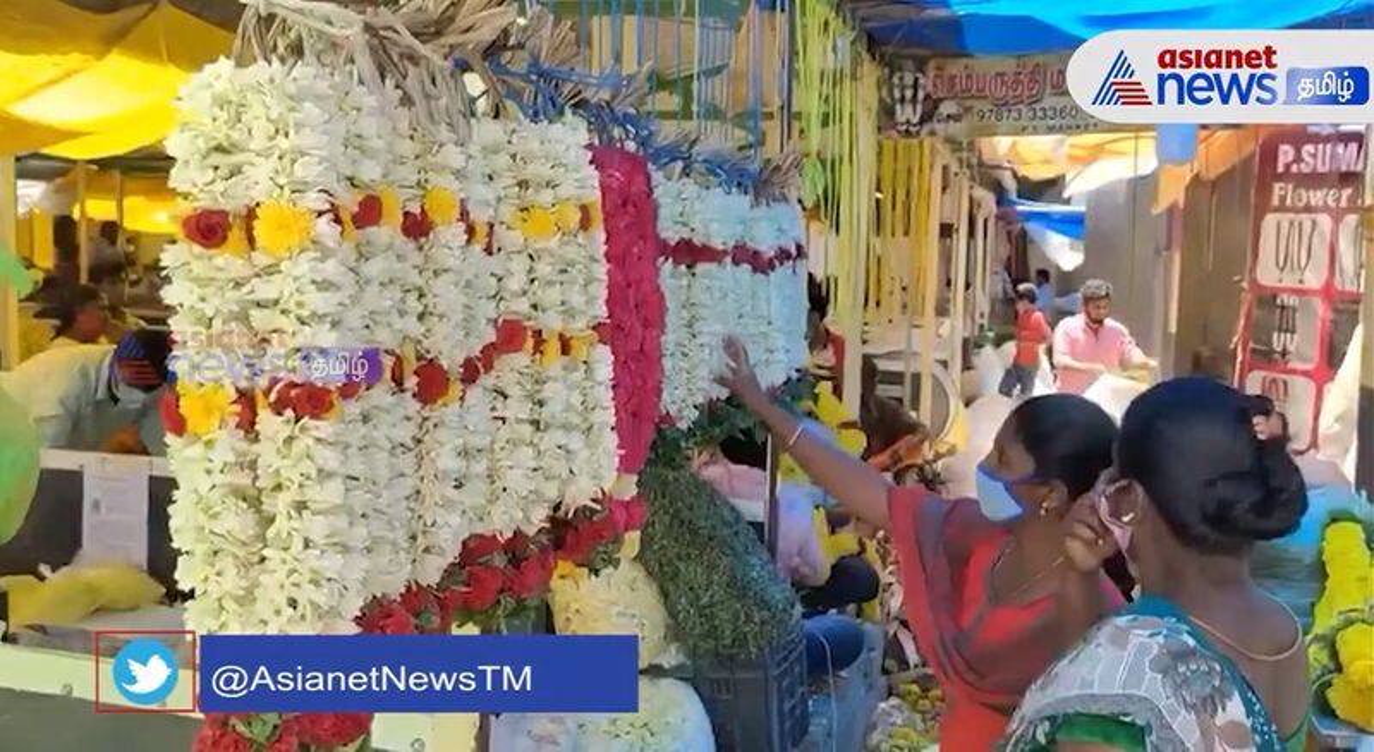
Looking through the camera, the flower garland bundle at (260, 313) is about 3.02 m away.
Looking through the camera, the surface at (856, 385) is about 6.02 m away.
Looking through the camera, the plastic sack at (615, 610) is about 4.37 m away.
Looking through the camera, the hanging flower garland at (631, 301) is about 3.88 m away.
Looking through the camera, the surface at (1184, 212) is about 4.88 m away.
